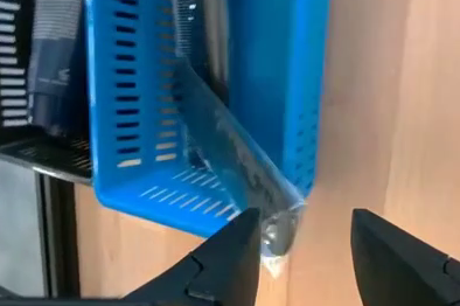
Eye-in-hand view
To center the gripper on the blue bin at [147, 183], go left or right? -> left
What advance is still needed to bring the fingertips level with the blue bin at [147, 183]? Give it in cm. Digits only. -> 9.2
